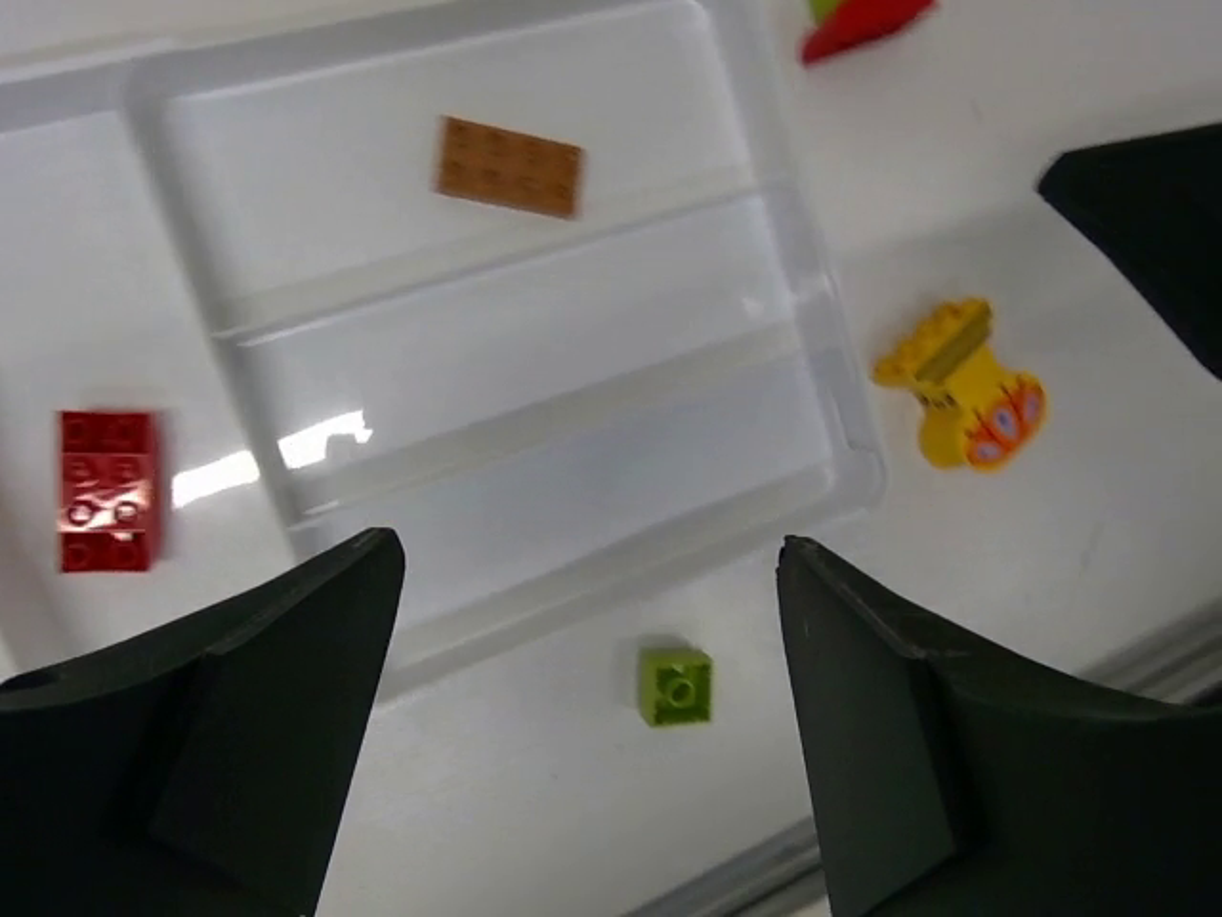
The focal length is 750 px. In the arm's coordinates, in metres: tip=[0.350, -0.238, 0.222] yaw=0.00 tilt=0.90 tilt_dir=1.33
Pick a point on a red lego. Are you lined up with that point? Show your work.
Red lego: at (107, 449)
Where the gripper would land, going straight down: (470, 494)
Error right in the image ≈ -0.142 m
Error up in the image ≈ 0.019 m
Image right, in the arm's axes = (cos(yaw), sin(yaw)) = (cos(0.00), sin(0.00)) = (1.000, 0.000)
Image up, in the arm's axes = (-sin(yaw), cos(yaw)) = (0.000, 1.000)
Move = error right * image right + error up * image up = -0.142 * (1.000, 0.000) + 0.019 * (0.000, 1.000) = (-0.142, 0.019) m
Goal = tip + move = (0.350, -0.238) + (-0.142, 0.019) = (0.208, -0.219) m
Length of the move = sqrt((-0.142)^2 + 0.019^2) = 0.143 m
Lined up (within 0.02 m)? 0.143 >= 0.02, so no
